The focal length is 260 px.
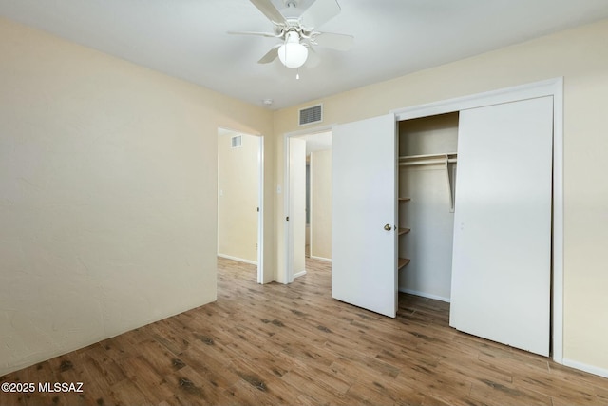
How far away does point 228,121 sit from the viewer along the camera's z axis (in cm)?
324

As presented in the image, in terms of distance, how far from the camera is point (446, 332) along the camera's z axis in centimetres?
244

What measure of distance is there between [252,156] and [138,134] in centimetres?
234

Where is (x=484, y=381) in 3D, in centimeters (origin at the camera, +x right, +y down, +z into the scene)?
(124, 123, 179)

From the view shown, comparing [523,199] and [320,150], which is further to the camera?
[320,150]

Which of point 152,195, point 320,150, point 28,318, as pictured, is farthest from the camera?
point 320,150

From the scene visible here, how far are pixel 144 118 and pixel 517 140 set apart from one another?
10.9 feet

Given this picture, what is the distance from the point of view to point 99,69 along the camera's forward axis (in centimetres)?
223

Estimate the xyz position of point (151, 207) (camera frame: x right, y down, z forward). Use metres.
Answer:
(-1.51, 0.05, 2.59)

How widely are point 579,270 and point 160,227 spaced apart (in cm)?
357

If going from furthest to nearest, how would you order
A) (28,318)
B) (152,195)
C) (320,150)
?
(320,150)
(152,195)
(28,318)

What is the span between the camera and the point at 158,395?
1.66 m

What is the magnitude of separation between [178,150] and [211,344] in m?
1.93

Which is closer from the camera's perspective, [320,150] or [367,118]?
[367,118]

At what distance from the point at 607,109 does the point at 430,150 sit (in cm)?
150

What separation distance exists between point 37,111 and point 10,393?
6.31ft

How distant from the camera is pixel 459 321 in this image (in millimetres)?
2445

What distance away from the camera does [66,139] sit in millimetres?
2080

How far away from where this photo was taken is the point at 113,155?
233 centimetres

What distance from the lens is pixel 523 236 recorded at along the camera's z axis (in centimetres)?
213

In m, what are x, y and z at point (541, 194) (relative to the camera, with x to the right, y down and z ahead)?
(1.87, -0.07, 2.05)

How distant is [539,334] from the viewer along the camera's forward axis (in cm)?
207
